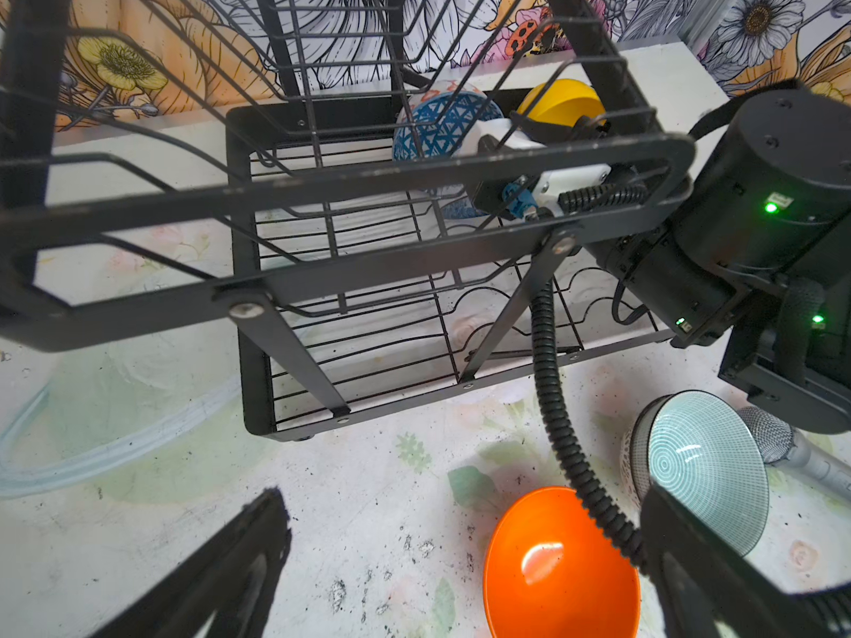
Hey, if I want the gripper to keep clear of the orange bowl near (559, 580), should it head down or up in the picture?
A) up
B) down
A)

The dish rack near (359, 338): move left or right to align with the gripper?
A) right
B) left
A)

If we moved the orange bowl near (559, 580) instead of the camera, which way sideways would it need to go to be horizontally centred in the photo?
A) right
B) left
B)

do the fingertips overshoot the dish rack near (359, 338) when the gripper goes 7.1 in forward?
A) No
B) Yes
A)

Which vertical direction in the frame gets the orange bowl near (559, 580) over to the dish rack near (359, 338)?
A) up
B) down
A)

